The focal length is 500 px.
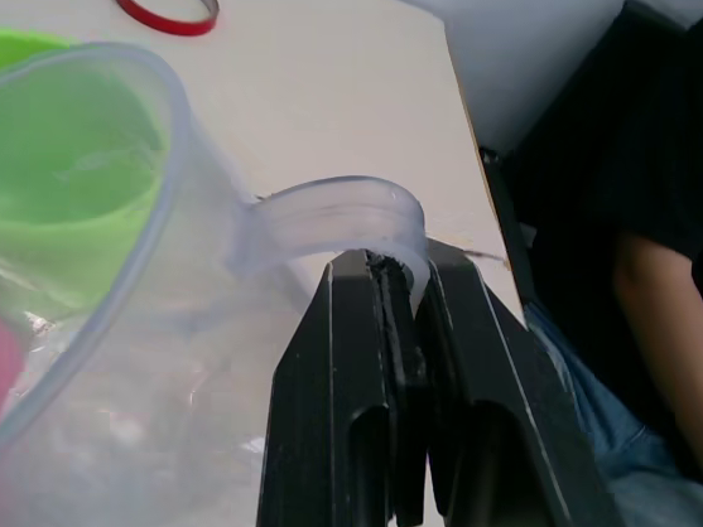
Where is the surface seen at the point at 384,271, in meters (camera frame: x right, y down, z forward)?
(0.005, 0.001, 0.074)

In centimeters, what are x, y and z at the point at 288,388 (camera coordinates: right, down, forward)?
(-0.8, 1.5, 6.0)

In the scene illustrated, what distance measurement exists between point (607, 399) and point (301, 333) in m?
0.765

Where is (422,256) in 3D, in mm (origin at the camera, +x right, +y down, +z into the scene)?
(10, -1, 74)

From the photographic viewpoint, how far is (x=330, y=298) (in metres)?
0.069

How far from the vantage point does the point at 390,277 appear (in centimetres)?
7.4

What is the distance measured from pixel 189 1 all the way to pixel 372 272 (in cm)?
44.0

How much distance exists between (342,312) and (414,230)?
0.066 feet

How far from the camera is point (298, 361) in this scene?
6.2 cm

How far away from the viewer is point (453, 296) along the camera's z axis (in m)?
0.068

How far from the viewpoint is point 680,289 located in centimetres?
60.9

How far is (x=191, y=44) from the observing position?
39.6 centimetres

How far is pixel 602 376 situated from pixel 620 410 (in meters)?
0.054

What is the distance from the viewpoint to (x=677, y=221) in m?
0.593

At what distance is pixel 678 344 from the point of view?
0.608 m

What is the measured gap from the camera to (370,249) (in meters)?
0.076
